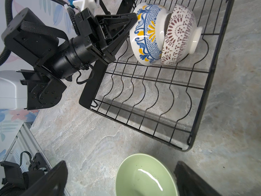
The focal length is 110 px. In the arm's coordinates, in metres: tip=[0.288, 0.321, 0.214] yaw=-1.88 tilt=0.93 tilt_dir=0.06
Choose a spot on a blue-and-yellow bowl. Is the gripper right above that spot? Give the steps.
Blue-and-yellow bowl: at (146, 35)
Spot straight below the gripper: (161, 157)
Error right in the picture ≈ 0.016 m (measured in the arm's xy plane; from this camera angle, the point appears left of the landing spot)
Error up in the picture ≈ 0.209 m
Picture right, in the arm's axes = (cos(yaw), sin(yaw)) = (cos(-1.88), sin(-1.88)) = (-0.304, -0.953)
Picture up, in the arm's axes = (-sin(yaw), cos(yaw)) = (0.953, -0.304)
Move = error right * picture right + error up * picture up = 0.016 * (-0.304, -0.953) + 0.209 * (0.953, -0.304) = (0.194, -0.079) m
New position = tip + move = (0.288, 0.321) + (0.194, -0.079) = (0.482, 0.242) m
Distance to move = sqrt(0.194^2 + (-0.079)^2) = 0.209 m
Lined up (within 0.02 m)? 0.209 >= 0.02, so no
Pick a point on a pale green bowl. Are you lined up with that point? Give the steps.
Pale green bowl: at (143, 182)
Spot straight below the gripper: (161, 157)
Error right in the picture ≈ -0.046 m
Error up in the picture ≈ -0.049 m
Picture right, in the arm's axes = (cos(yaw), sin(yaw)) = (cos(-1.88), sin(-1.88)) = (-0.304, -0.953)
Picture up, in the arm's axes = (-sin(yaw), cos(yaw)) = (0.953, -0.304)
Move = error right * picture right + error up * picture up = -0.046 * (-0.304, -0.953) + (-0.049) * (0.953, -0.304) = (-0.033, 0.059) m
New position = tip + move = (0.288, 0.321) + (-0.033, 0.059) = (0.255, 0.380) m
Distance to move = sqrt((-0.033)^2 + 0.059^2) = 0.068 m
Lined up (within 0.02 m)? 0.068 >= 0.02, so no
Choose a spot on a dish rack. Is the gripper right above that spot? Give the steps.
Dish rack: at (90, 86)
Spot straight below the gripper: (161, 157)
Error right in the picture ≈ -0.190 m
Error up in the picture ≈ 0.190 m
Picture right, in the arm's axes = (cos(yaw), sin(yaw)) = (cos(-1.88), sin(-1.88)) = (-0.304, -0.953)
Picture up, in the arm's axes = (-sin(yaw), cos(yaw)) = (0.953, -0.304)
Move = error right * picture right + error up * picture up = -0.190 * (-0.304, -0.953) + 0.190 * (0.953, -0.304) = (0.239, 0.123) m
New position = tip + move = (0.288, 0.321) + (0.239, 0.123) = (0.527, 0.444) m
Distance to move = sqrt(0.239^2 + 0.123^2) = 0.269 m
Lined up (within 0.02 m)? 0.269 >= 0.02, so no
